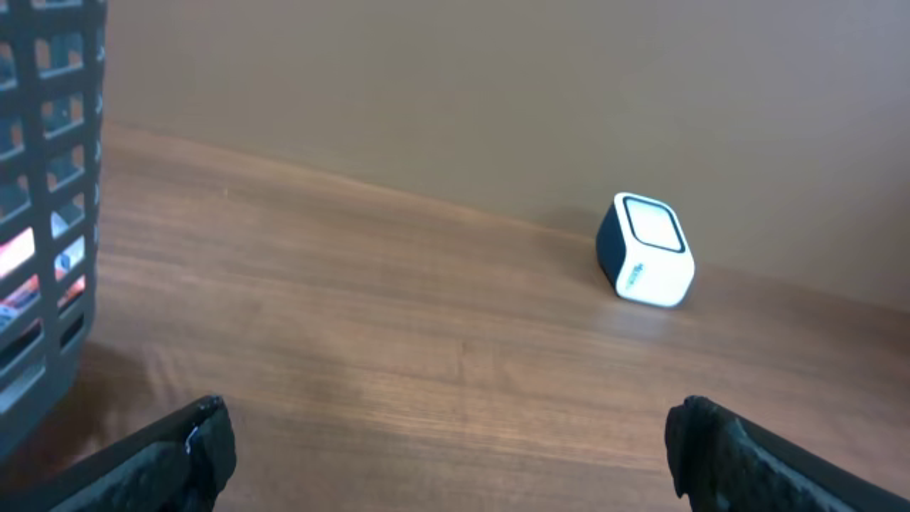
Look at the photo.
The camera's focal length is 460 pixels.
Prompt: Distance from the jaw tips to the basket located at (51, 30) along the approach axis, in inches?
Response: 4.1 in

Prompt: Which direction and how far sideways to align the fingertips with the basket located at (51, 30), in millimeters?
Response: 139 mm left

